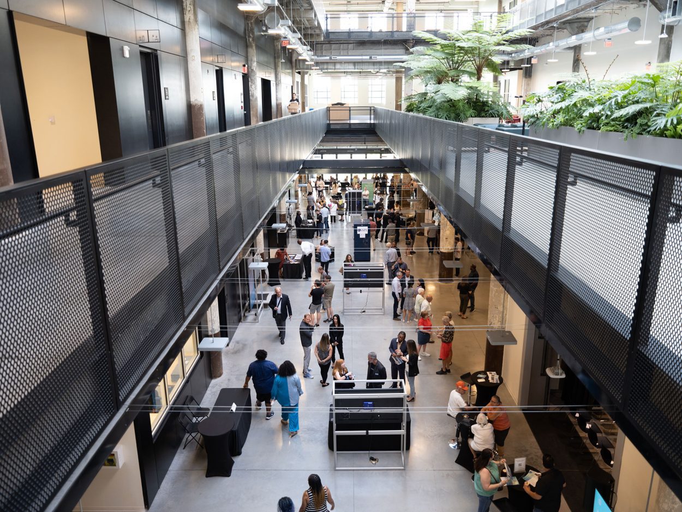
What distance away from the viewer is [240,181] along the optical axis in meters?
7.78

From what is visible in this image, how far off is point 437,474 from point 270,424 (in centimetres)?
357

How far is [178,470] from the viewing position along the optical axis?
9.73 m

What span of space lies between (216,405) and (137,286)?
6860mm

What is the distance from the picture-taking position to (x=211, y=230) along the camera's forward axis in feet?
20.4

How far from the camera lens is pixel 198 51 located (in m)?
11.5

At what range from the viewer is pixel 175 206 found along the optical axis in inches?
189

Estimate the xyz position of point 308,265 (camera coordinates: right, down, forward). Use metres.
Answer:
(-1.23, 0.36, 19.81)

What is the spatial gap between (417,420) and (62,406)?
8997 mm

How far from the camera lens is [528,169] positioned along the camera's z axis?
5.48 m

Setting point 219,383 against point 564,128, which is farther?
point 219,383

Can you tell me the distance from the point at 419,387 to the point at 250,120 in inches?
497

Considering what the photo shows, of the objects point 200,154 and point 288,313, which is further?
point 288,313

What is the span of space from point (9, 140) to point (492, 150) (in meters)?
5.81

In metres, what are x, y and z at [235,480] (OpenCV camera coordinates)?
(-1.86, 3.96, 9.25)

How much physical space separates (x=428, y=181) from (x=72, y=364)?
10728 mm

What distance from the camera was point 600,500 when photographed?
6.58m

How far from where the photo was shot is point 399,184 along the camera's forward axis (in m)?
29.5

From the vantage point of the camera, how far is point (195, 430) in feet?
33.9

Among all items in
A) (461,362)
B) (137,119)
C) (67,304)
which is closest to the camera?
(67,304)

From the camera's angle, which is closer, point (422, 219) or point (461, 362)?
point (461, 362)

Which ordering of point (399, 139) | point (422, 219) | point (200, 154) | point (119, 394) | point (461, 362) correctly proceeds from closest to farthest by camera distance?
point (119, 394)
point (200, 154)
point (461, 362)
point (399, 139)
point (422, 219)

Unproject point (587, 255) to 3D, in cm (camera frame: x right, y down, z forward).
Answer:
(196, -1, 416)
